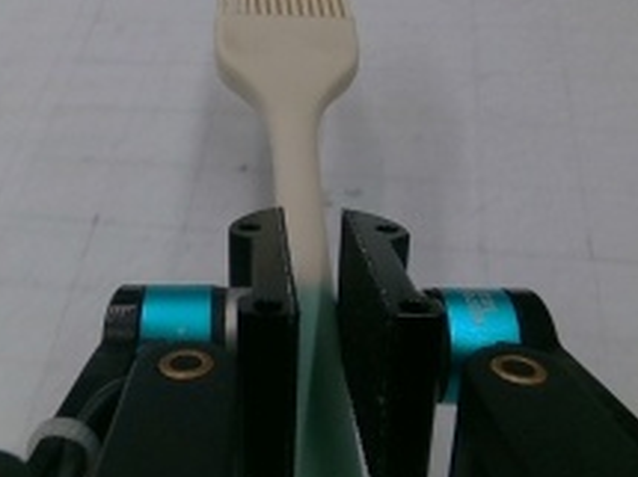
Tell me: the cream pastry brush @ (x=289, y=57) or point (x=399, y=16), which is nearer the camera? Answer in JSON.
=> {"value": "cream pastry brush @ (x=289, y=57)"}
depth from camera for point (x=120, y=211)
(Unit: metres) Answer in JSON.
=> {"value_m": 0.162}
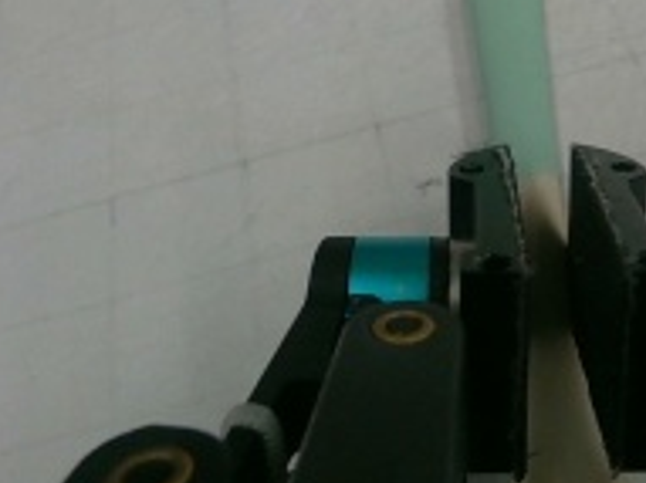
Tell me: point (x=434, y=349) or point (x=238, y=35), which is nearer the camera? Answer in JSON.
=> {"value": "point (x=434, y=349)"}
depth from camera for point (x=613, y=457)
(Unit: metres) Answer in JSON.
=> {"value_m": 0.076}
